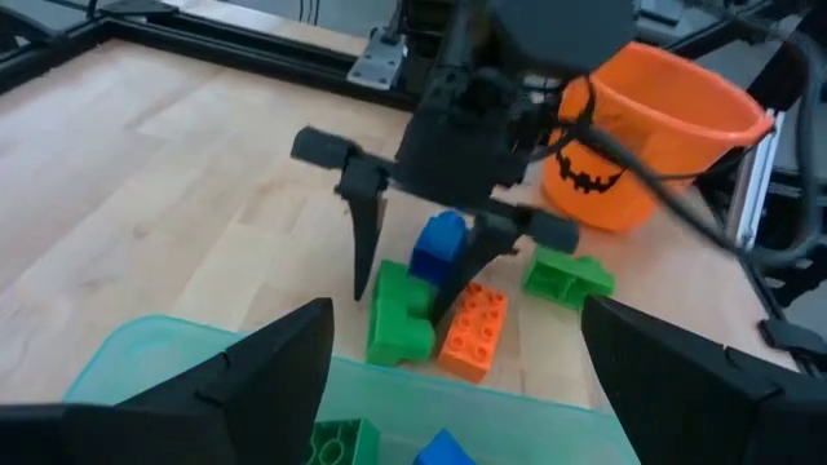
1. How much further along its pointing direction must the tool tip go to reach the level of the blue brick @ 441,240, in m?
0.168 m.
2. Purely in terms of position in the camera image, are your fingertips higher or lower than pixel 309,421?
Higher.
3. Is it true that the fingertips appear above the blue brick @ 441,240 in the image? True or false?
False.
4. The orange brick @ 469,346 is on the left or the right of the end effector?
Right.
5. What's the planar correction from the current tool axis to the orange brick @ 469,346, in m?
0.023 m right and 0.101 m down.
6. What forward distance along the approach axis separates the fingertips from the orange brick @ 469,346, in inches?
5.1 in.
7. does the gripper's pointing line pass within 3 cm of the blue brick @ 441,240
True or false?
False.
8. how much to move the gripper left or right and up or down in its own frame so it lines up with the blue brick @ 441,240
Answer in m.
0.006 m right and 0.043 m down.
